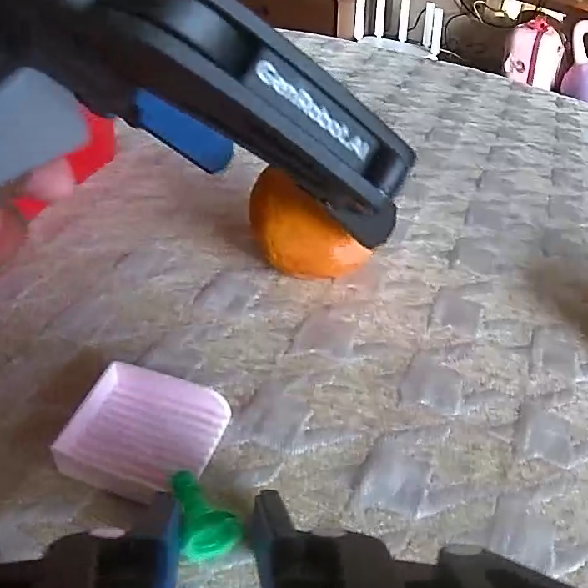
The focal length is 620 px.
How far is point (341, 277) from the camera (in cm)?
25.3
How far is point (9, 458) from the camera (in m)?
0.185
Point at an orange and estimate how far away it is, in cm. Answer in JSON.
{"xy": [299, 238], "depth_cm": 22.3}
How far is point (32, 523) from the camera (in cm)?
16.7
